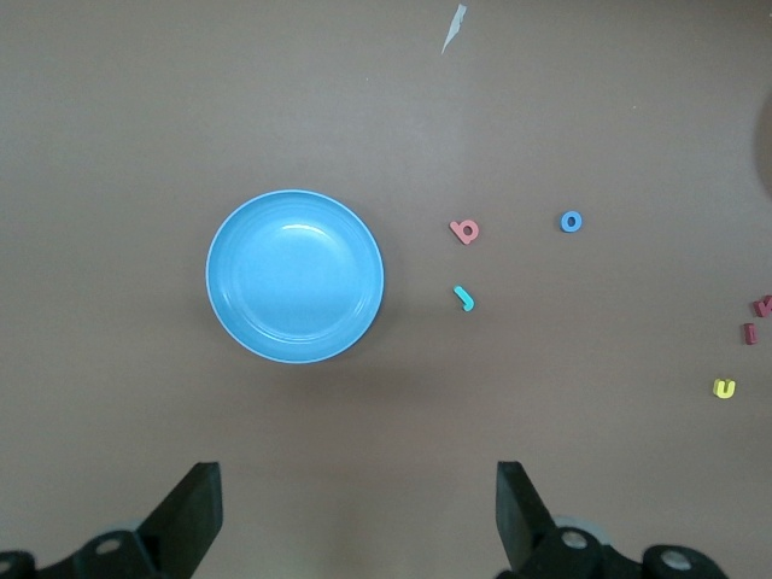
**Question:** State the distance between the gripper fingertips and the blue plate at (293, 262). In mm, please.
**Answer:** Estimated at 405 mm.

